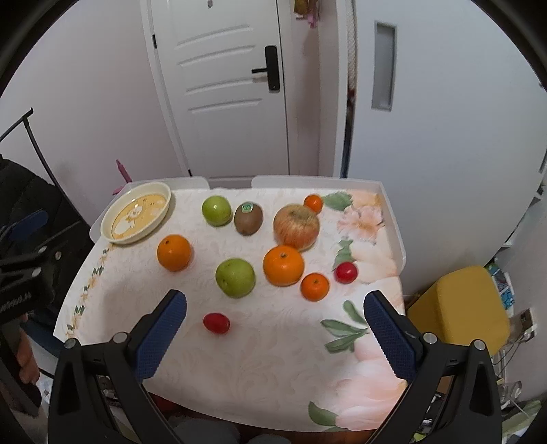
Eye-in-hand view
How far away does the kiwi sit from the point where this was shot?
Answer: ~34.7cm
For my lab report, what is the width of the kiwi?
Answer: ~5.0cm
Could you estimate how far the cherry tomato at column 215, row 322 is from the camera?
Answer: ~23.6cm
